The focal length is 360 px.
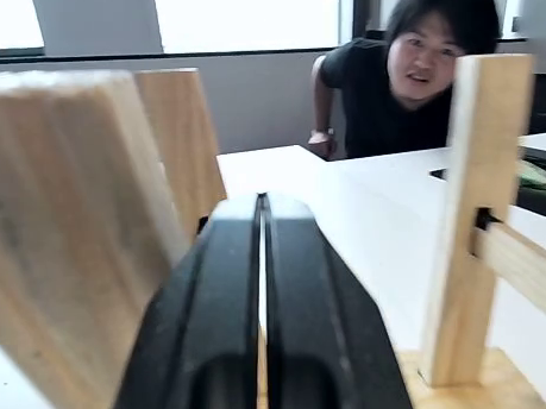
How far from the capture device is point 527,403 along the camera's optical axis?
0.248 m

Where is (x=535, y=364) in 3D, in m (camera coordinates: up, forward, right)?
(-0.125, 0.300, 0.205)

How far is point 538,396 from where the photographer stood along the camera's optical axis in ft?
0.831

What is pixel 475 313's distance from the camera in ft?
0.769

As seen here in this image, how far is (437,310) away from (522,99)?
131 mm

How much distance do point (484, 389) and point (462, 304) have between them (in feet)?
0.239

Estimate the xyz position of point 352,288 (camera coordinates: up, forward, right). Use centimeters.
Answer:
(-1.5, 6.8, 1.5)

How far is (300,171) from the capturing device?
740 mm

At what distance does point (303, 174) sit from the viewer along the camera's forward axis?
724mm

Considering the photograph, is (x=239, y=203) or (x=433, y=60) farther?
(x=433, y=60)

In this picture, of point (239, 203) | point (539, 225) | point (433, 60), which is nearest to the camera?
point (239, 203)

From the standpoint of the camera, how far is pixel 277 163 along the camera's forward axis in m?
0.790

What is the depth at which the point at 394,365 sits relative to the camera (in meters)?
0.058

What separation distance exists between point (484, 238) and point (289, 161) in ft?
2.043

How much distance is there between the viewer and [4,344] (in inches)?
3.19

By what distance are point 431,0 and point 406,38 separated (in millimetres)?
83

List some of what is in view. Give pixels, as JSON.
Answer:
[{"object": "leg", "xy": [22, 234]}]
